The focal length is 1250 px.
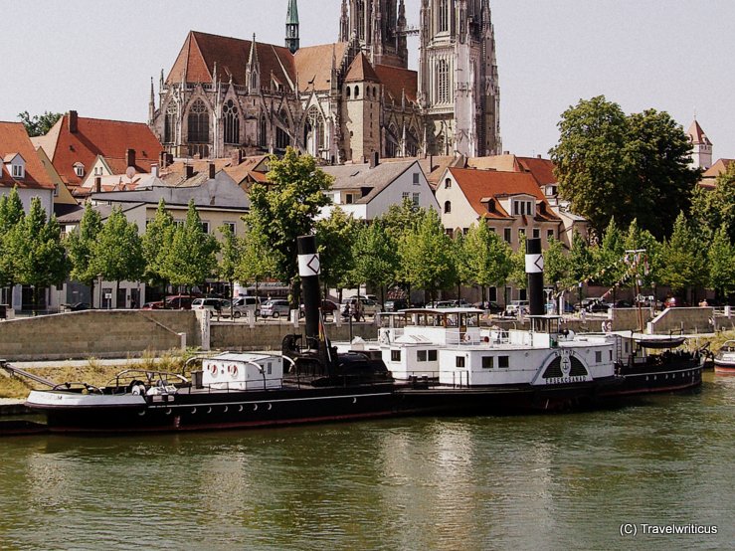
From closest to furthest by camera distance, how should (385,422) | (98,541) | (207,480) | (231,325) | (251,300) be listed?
(98,541)
(207,480)
(385,422)
(231,325)
(251,300)

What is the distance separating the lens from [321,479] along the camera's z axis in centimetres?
3288

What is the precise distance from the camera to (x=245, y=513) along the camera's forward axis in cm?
2972

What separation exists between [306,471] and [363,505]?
12.6ft

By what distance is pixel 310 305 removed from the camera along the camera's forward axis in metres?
44.7

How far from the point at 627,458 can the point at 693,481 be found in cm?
330

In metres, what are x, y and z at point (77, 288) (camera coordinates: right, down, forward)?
(-16.75, 0.77, 72.01)

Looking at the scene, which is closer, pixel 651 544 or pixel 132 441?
pixel 651 544

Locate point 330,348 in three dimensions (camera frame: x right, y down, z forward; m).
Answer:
(-1.28, 2.53, 43.28)

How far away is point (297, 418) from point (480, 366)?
7242 millimetres

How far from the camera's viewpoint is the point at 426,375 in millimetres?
44812

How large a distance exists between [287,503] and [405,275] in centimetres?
4232

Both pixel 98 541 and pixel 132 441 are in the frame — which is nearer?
pixel 98 541

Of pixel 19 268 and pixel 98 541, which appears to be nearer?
pixel 98 541

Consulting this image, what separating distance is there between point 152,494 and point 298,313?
2818cm

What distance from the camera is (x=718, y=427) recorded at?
4168 cm

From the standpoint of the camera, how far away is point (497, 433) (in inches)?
1592

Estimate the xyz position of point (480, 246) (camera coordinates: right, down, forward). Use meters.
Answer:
(6.86, -1.77, 75.50)

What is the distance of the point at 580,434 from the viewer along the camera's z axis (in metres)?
40.6

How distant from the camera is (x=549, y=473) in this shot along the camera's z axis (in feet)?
112

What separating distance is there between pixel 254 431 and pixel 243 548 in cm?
1305

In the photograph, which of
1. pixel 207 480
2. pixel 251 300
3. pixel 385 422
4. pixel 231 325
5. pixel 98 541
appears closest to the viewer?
pixel 98 541

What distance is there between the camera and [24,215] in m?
64.7
